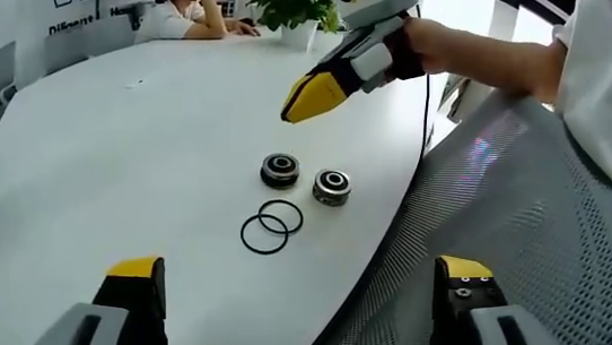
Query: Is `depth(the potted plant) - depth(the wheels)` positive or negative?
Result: positive
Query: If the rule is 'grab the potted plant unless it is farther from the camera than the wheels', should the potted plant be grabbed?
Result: no
